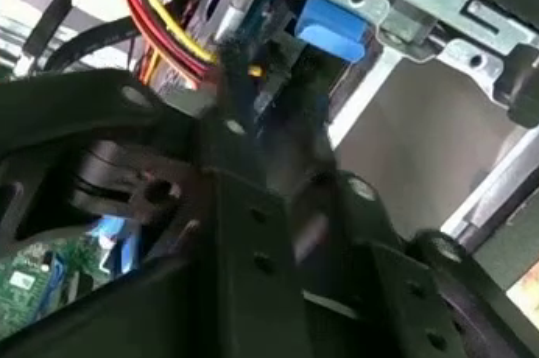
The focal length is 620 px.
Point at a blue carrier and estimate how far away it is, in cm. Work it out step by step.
Position in the image: (326, 28)
Endpoints: (298, 12), (367, 44)
Size in pixels = √((367 − 298)² + (44 − 12)²) = 76 px
Real size ≈ 1.8 cm
Depth = focal length × real size ÷ size in pixels = 620 × 1.8 ÷ 76 = 14.7 cm
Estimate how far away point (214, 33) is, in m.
0.16
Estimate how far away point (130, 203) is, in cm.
10.7
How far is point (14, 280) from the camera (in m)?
0.38
